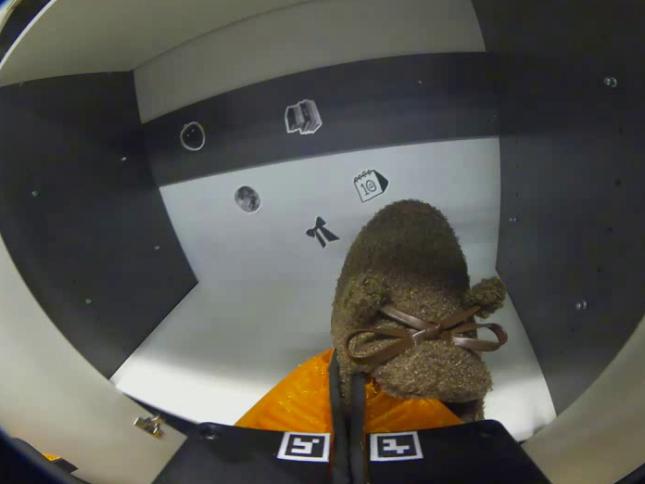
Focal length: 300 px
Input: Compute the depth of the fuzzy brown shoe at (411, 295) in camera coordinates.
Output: around 11.8 cm
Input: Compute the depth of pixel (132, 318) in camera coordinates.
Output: around 33.3 cm
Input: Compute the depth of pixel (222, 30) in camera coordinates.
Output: around 28.4 cm
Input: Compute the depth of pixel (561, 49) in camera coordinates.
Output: around 10.2 cm
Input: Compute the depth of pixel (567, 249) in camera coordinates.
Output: around 16.1 cm
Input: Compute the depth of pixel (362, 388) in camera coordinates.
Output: around 9.7 cm
